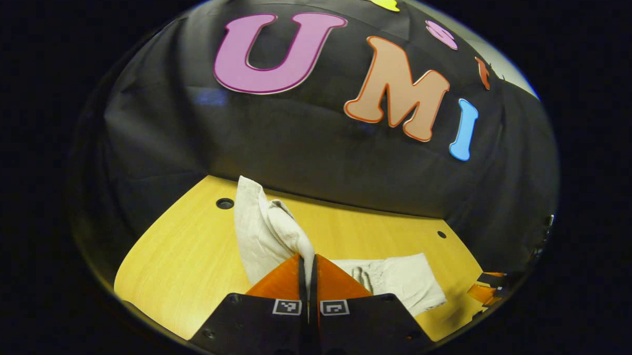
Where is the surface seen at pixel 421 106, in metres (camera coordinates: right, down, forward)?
(0.297, -0.229, 0.362)

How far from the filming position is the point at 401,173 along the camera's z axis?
0.489m

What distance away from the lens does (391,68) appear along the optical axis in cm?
30.0

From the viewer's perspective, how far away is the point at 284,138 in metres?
0.420

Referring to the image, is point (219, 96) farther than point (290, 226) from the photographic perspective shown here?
Yes

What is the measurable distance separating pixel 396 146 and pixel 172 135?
0.685 meters

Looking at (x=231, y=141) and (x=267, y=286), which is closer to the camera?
(x=267, y=286)

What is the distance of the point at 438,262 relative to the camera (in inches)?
14.23

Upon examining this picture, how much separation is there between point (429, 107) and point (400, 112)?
4.43 inches

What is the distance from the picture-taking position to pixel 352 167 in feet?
1.549

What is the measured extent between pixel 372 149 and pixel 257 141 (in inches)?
12.47

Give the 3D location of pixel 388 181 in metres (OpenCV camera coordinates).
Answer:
(0.234, 0.012, 0.503)

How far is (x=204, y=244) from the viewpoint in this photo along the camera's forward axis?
0.268 m

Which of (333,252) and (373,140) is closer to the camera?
(333,252)

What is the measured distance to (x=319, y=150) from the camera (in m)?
0.441

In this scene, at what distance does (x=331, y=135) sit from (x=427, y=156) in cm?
32.9

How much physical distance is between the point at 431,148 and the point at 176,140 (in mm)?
812

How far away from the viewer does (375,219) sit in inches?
20.79

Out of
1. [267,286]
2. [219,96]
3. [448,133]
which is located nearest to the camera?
[267,286]

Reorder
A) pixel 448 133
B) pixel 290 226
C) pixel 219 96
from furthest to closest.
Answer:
pixel 448 133, pixel 219 96, pixel 290 226

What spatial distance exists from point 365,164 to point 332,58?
0.338 metres

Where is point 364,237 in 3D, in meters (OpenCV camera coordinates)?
(0.136, 0.191, 0.426)

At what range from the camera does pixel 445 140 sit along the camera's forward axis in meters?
0.416
